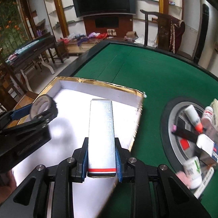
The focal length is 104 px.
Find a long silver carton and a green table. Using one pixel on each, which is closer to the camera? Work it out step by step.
Long silver carton: at (101, 134), depth ≈ 10.7 cm
Green table: at (153, 70), depth ≈ 29.5 cm
Comparison: 10.7 < 29.5
Closer: long silver carton
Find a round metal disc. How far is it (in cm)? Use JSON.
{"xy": [172, 115], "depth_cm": 19.6}
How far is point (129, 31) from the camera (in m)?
1.460
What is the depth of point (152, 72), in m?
0.290
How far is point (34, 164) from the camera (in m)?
0.164
